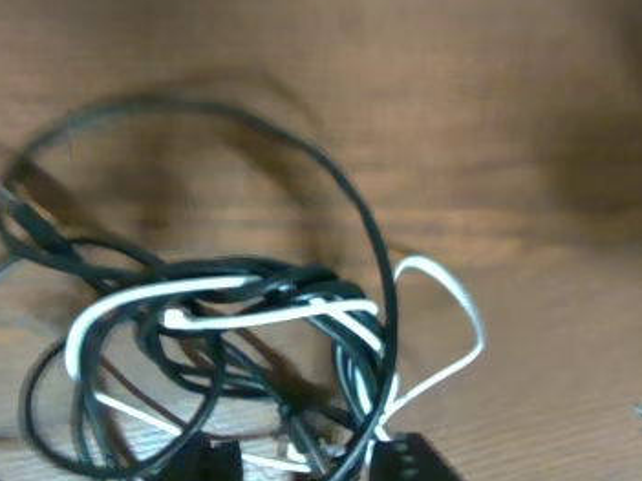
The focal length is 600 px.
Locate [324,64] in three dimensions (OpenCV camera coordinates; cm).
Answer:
(0.2, -8.6, 29.4)

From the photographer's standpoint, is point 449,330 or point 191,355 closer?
point 191,355

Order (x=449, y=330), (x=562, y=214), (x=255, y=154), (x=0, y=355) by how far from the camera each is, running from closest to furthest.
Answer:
(x=0, y=355) → (x=255, y=154) → (x=449, y=330) → (x=562, y=214)

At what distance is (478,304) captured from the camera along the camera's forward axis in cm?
31.3

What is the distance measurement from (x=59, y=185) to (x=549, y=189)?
0.819 feet

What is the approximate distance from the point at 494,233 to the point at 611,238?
0.076m

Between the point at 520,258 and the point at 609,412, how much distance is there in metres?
0.104

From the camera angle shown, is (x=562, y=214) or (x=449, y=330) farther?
(x=562, y=214)

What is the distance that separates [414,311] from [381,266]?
0.031m

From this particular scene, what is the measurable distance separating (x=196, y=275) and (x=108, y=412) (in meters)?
0.111

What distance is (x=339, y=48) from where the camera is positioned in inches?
11.68

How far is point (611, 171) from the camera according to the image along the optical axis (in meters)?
0.341

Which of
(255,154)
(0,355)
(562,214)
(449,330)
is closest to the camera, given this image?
(0,355)

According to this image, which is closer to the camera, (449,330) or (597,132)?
(449,330)

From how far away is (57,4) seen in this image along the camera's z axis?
260 millimetres

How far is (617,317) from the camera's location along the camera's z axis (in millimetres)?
339

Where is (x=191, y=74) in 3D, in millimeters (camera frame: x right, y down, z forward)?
(-60, -77, 275)

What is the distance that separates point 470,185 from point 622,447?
0.175 metres

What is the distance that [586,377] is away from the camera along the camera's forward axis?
331 millimetres

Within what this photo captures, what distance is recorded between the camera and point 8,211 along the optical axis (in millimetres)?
250

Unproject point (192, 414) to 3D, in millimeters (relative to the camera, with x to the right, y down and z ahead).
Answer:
(-59, 80, 268)

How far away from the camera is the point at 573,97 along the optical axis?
0.336m

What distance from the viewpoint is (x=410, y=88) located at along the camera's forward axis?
30.7 cm
